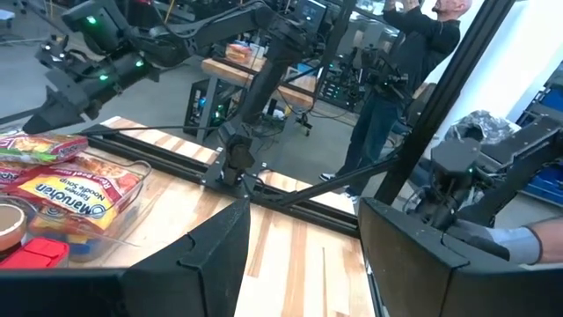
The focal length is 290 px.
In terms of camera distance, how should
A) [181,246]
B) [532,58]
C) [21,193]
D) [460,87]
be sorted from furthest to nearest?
[532,58] > [460,87] > [21,193] > [181,246]

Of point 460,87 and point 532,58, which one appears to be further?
point 532,58

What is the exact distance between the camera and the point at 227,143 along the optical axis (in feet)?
2.135

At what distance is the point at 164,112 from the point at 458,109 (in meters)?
3.576

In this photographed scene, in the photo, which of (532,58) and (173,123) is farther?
(532,58)

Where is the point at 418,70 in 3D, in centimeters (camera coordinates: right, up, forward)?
(94.3, 63.2, 198.0)

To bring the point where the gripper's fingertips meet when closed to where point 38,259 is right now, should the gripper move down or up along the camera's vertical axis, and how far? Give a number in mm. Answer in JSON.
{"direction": "down", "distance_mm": 97}

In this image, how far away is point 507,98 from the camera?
3409mm

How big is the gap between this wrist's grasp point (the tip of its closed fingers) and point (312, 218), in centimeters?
63.1

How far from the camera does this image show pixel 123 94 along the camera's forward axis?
293.0cm

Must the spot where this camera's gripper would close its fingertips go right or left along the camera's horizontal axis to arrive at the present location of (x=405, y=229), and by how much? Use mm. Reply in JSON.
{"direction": "right", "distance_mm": 23}

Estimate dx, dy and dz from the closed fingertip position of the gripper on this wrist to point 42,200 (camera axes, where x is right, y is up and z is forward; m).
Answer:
(-0.354, -0.037, 0.294)

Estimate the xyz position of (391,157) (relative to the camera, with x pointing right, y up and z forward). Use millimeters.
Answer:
(241, 9, 636)

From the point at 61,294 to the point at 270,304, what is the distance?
0.503 meters

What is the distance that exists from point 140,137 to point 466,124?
266.6 centimetres

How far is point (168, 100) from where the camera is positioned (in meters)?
3.194

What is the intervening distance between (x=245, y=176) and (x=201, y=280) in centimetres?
70.4

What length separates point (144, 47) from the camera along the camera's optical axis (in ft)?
1.510

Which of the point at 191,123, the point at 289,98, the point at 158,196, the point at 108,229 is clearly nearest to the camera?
the point at 108,229

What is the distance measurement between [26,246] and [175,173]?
1.240 ft

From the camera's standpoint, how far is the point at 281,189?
2.556ft

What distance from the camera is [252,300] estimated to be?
0.480 m

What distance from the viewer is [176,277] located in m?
0.046

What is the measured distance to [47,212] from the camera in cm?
41.2

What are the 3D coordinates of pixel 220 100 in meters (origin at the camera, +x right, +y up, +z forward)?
(-0.500, 0.480, 2.265)

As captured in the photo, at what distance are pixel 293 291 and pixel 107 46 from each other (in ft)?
1.700

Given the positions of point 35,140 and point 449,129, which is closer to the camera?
point 35,140
